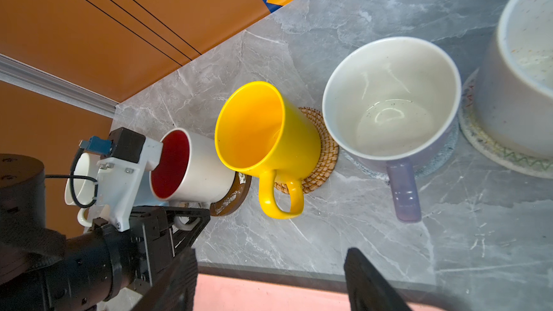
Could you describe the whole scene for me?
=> Several mugs and cups sit on coasters on a grey, marble-look surface, with orange panels behind them. A robot arm with a dark gripper reaches in from the left, near a white cup with a red inside. Two dark gripper fingers also show at the bottom edge, over a pink area.
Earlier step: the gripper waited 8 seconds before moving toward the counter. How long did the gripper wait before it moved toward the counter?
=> 8 seconds
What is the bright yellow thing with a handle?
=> A mug
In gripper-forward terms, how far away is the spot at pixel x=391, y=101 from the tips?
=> 153 millimetres
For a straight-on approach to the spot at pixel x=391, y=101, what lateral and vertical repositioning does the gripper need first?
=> 126 millimetres to the right, then 18 millimetres up
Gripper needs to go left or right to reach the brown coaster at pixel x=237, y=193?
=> left
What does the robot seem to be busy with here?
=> Arranging mugs on coasters
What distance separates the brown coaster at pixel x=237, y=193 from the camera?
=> 297 millimetres
